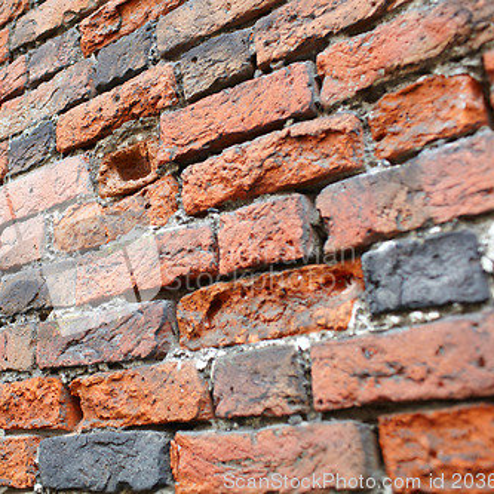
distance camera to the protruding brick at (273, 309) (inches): 26
